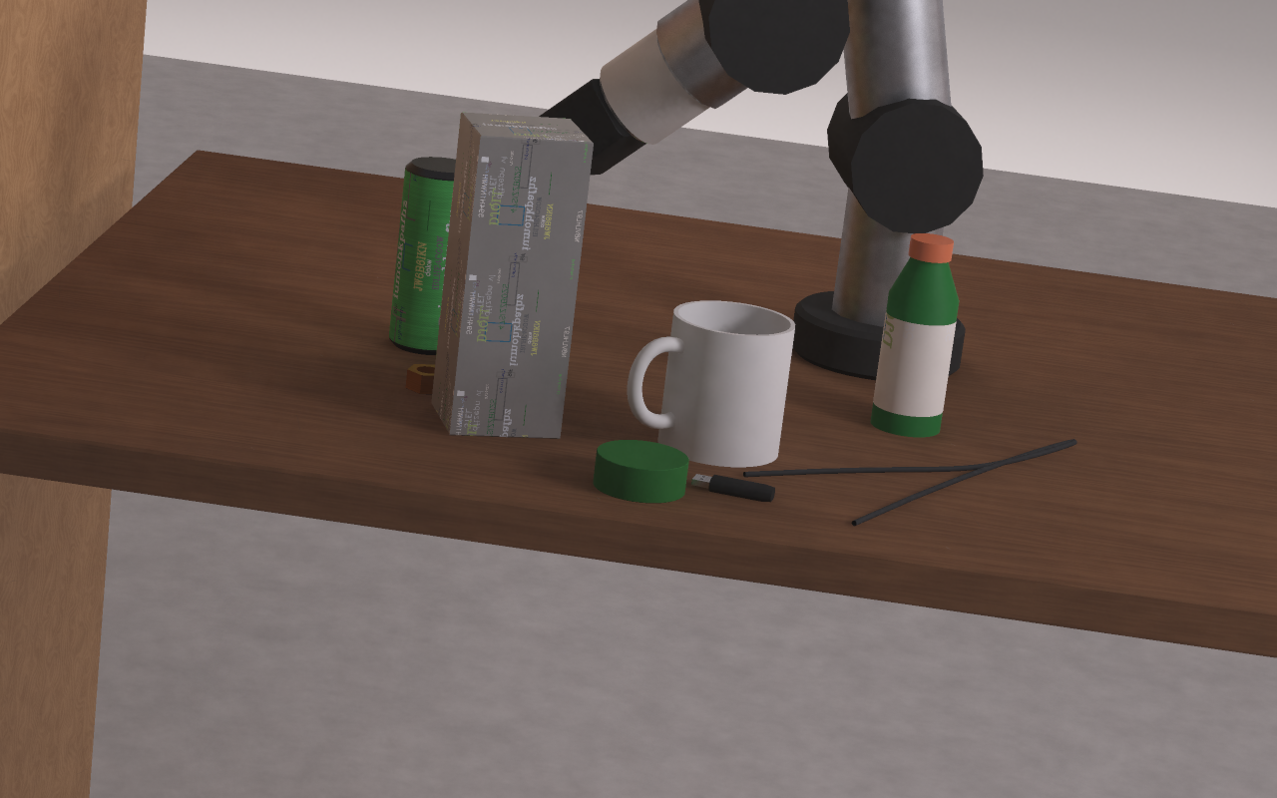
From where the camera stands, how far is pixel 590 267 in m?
2.634

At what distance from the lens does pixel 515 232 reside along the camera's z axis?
214.5 centimetres

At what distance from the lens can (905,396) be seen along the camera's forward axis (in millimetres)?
2287

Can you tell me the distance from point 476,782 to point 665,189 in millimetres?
2886

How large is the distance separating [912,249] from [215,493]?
0.520 meters

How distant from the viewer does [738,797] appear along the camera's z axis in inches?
141.70

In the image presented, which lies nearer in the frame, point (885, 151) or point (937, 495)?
point (937, 495)

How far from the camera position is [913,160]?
2.379 m

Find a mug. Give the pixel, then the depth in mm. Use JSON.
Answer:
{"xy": [719, 382], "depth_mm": 2166}

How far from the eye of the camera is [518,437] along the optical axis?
219.1 cm

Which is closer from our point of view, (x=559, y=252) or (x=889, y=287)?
(x=559, y=252)

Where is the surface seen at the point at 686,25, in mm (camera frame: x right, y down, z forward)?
(33, -258, 2284)

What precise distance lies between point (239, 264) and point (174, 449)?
17.96 inches

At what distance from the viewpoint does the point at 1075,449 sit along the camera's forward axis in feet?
7.585

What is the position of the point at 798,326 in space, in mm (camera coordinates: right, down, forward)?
(119, -54, 2451)

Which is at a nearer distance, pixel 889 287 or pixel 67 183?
pixel 889 287

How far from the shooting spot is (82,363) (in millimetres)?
2237

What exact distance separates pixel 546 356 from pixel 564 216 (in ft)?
0.313

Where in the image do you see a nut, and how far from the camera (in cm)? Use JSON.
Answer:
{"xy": [420, 378], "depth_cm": 225.6}
